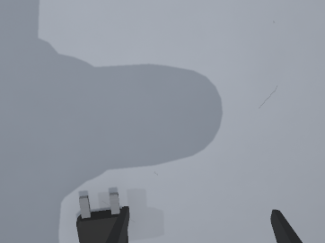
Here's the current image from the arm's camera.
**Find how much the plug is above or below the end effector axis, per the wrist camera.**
Down by 7.2 cm.

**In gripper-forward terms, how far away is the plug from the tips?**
About 5.8 cm.

